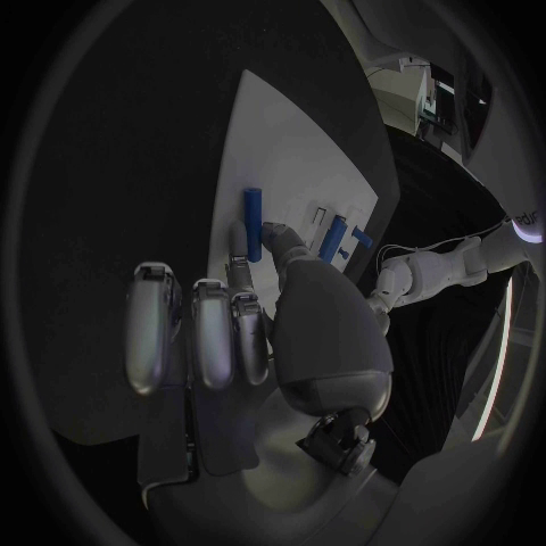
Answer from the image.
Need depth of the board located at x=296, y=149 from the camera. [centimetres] 12.4
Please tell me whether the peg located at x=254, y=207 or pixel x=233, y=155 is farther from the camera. peg located at x=254, y=207
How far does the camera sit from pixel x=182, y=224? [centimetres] 10.3
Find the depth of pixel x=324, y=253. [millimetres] 207
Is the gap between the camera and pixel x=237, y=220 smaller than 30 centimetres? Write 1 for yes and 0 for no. 1
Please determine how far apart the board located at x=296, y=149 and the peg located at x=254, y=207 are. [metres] 0.063
